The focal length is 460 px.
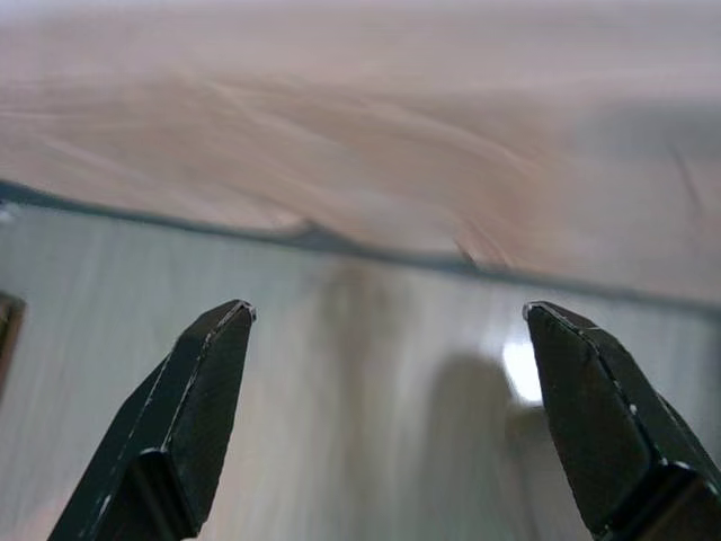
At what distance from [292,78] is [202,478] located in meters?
0.21

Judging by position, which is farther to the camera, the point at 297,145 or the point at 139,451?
the point at 297,145

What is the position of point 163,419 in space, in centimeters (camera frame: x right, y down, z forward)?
(-3.0, 2.2, 6.8)

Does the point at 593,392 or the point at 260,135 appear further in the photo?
the point at 260,135

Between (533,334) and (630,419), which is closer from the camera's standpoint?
(630,419)

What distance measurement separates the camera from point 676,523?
0.07 meters

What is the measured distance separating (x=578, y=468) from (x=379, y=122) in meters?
0.20

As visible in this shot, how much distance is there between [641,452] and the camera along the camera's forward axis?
0.223 ft

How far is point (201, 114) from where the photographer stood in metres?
0.29

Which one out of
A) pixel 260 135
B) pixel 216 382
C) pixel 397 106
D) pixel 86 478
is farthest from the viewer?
pixel 260 135

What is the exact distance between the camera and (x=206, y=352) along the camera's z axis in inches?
3.19

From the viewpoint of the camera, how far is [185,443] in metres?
0.07

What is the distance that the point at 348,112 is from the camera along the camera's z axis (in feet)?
0.81

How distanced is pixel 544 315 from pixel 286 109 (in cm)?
20.7

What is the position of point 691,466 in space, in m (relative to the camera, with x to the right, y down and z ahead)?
(0.046, 0.027, 0.064)

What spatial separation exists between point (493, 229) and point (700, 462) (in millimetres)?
296

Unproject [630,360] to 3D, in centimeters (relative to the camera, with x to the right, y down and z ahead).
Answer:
(4.6, 1.6, 7.9)

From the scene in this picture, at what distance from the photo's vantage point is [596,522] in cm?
7.5

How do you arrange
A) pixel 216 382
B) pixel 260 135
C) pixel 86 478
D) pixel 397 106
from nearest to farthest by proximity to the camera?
1. pixel 86 478
2. pixel 216 382
3. pixel 397 106
4. pixel 260 135

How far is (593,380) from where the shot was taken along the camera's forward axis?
0.266 feet

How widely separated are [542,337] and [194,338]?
0.07m

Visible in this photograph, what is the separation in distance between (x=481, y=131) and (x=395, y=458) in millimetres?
435

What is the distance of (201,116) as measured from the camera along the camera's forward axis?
0.29 m
